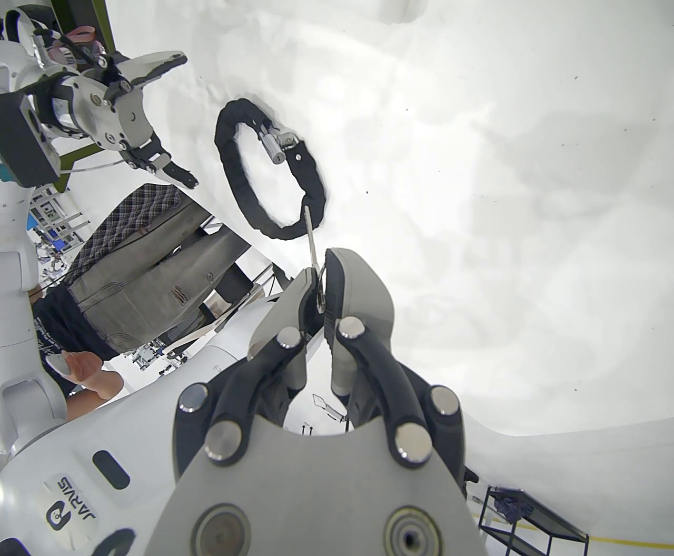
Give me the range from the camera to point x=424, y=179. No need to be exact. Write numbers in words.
two hundred sixty-one millimetres
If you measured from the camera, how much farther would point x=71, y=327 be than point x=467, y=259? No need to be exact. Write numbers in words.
three hundred fifty-three millimetres
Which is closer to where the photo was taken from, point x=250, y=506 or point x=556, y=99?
point x=250, y=506
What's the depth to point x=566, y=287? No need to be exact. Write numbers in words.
two hundred thirty-nine millimetres
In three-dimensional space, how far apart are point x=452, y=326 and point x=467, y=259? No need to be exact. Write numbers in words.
one hundred twenty-two millimetres
